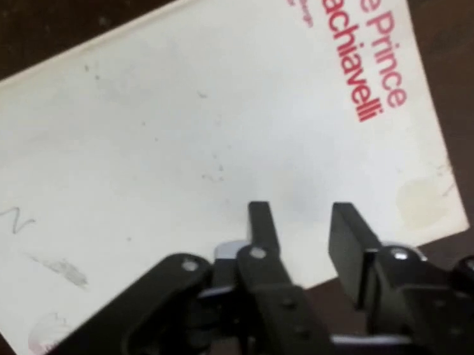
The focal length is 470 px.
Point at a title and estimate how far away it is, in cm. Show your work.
Location: (346, 23)
Edge pixels: (336, 42), (395, 25)
Size in the image = sqrt((395 - 336)**2 + (42 - 25)**2) = 61 px
True size ~ 2.2 cm
Distance from the camera = focal length * true size / size in the image = 470 * 2.2 / 61 = 17.0 cm
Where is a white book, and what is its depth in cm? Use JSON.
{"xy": [91, 170], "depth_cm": 17.6}
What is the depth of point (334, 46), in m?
0.169
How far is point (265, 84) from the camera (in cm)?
17.1
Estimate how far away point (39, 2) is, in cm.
15.4
